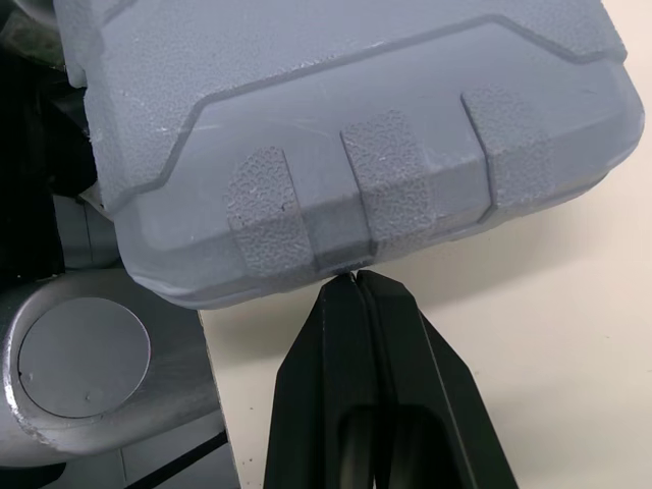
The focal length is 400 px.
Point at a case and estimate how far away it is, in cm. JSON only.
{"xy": [336, 112], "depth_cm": 7.3}
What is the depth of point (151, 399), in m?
0.23
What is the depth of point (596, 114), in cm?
7.6
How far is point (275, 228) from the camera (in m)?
0.07
